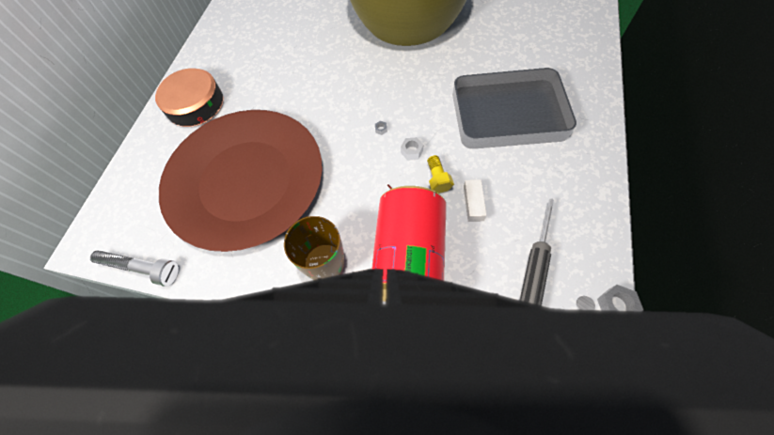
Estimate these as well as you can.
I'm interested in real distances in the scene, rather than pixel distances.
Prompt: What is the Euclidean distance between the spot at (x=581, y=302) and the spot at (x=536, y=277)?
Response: 5.5 cm.

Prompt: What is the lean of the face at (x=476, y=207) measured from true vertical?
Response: 90°.

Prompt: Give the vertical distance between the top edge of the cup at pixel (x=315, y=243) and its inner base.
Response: 6.5 cm.

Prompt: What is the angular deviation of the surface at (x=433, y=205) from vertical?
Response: 54°.

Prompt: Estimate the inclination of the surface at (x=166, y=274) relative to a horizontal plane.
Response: 89°.

